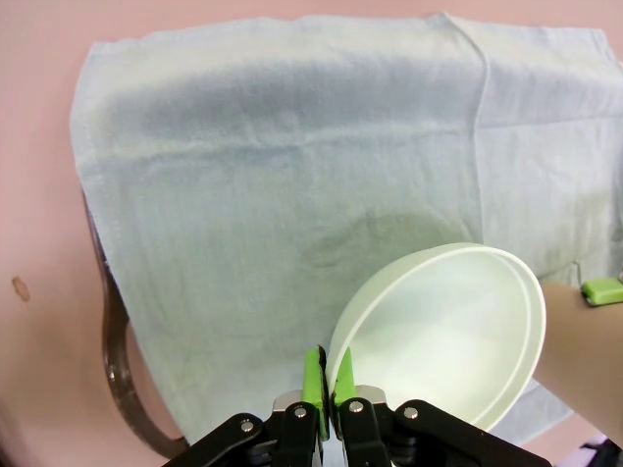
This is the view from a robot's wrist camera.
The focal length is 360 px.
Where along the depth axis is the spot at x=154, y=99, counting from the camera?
Approximately 14cm.

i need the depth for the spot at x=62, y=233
Approximately 14cm.

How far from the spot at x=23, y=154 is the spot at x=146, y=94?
Approximately 7cm.

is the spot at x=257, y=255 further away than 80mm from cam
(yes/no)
Yes.

